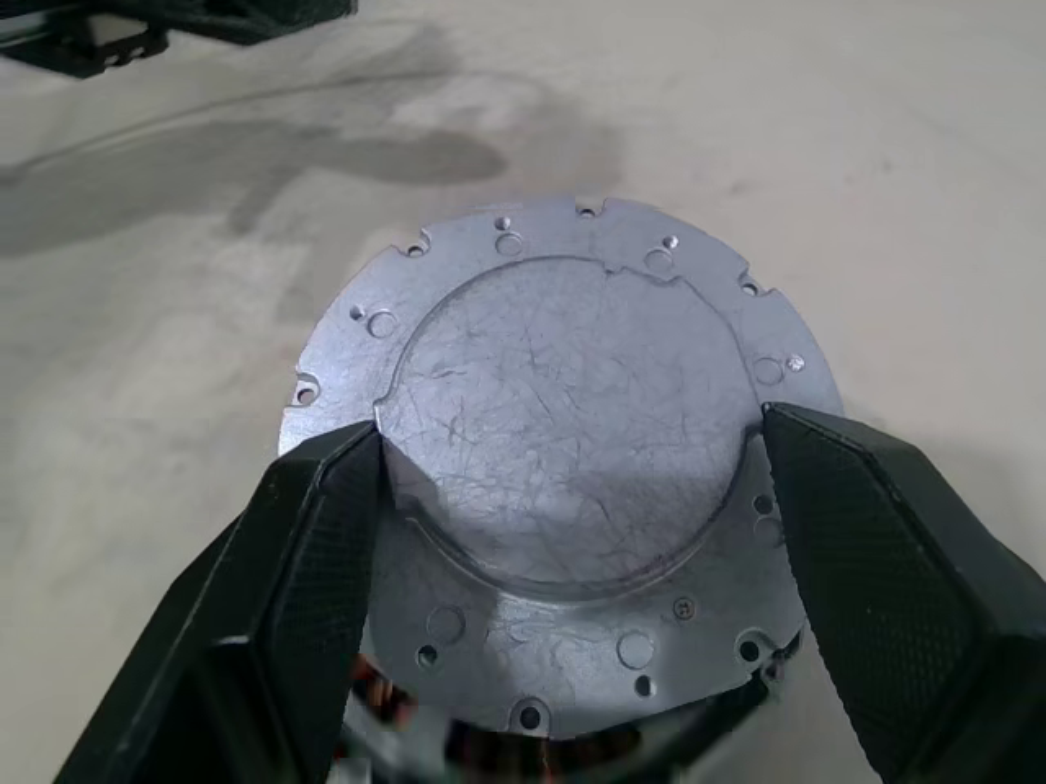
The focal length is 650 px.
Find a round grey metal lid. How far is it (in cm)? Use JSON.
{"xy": [564, 368], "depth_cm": 10.1}
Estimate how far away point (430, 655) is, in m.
0.087
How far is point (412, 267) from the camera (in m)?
0.111
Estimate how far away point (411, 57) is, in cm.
28.8
